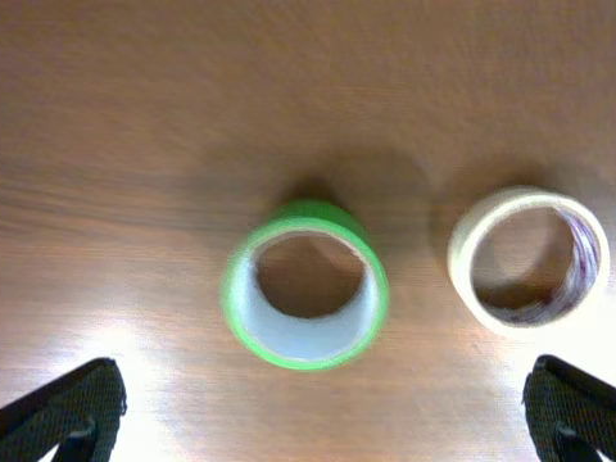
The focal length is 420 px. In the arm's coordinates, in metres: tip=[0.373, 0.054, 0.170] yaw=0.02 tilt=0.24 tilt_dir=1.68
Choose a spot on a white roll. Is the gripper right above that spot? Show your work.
White roll: at (525, 321)
Spot straight below the gripper: (333, 242)
Gap right in the image ≈ 0.123 m
Gap up in the image ≈ -0.057 m
Image right, in the arm's axes = (cos(yaw), sin(yaw)) = (cos(0.02), sin(0.02)) = (1.000, 0.020)
Image up, in the arm's axes = (-sin(yaw), cos(yaw)) = (-0.020, 1.000)
Move = gap right × image right + gap up × image up = 0.123 × (1.000, 0.020) + (-0.057) × (-0.020, 1.000) = (0.124, -0.055) m
New position = tip + move = (0.373, 0.054) + (0.124, -0.055) = (0.497, -0.001) m
Distance to move = √(0.124² + (-0.055)²) = 0.136 m
Lined up (within 0.02 m)? 0.136 ≥ 0.02, so no
